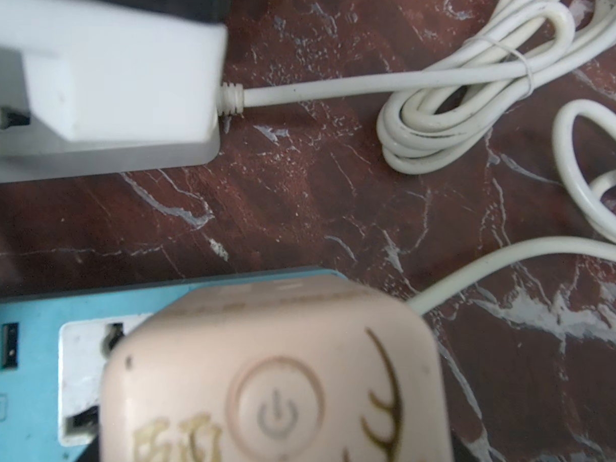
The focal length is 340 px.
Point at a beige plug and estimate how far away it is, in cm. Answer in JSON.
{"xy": [274, 393], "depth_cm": 5.2}
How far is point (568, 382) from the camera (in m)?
0.165
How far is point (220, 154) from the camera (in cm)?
16.0
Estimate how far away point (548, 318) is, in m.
0.169
